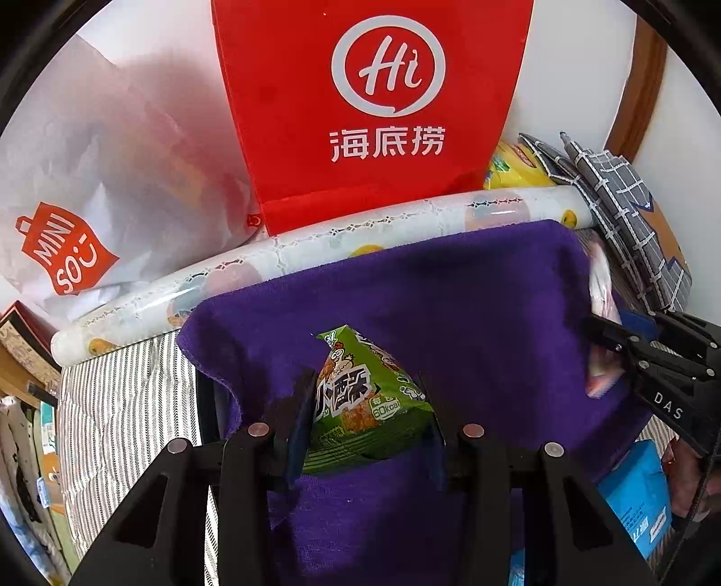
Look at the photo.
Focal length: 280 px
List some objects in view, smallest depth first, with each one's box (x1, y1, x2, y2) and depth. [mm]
- rolled patterned plastic sheet: [51, 186, 593, 366]; 167 mm
- purple cloth: [178, 221, 649, 586]; 200 mm
- yellow plastic package: [484, 141, 555, 189]; 268 mm

